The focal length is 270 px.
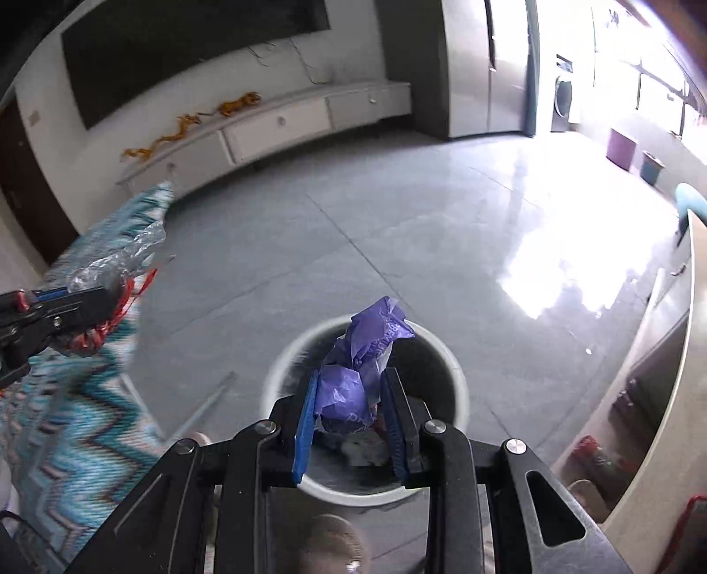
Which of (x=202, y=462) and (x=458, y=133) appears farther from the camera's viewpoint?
(x=458, y=133)

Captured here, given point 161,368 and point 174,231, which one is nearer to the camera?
point 161,368

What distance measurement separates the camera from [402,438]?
7.5 centimetres

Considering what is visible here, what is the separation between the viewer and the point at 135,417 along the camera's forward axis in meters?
0.145

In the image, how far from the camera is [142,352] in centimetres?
73.5

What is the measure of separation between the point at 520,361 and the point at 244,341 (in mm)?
728

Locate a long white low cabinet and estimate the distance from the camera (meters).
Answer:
(274, 128), 1.204 meters

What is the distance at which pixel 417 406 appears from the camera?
91mm

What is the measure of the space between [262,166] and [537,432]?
1800 mm

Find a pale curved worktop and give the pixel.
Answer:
(679, 412)

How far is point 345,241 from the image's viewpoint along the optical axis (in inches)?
35.46

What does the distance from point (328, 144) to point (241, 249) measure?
1039 mm

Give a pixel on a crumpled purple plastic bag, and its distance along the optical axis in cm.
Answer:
(360, 366), 11.8 cm

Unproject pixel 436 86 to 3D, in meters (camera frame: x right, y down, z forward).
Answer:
(0.519, -1.311, 1.146)

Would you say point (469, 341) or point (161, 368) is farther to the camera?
point (161, 368)

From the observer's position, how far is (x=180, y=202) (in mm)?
1316

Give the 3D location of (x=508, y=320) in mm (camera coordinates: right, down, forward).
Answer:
(427, 34, 640)

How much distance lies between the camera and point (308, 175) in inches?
49.86

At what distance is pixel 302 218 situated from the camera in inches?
40.49

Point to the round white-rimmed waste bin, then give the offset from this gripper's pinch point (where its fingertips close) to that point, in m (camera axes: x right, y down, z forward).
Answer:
[459,397], offset (0.129, 0.069, 0.161)

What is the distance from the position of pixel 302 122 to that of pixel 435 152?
2.527 ft
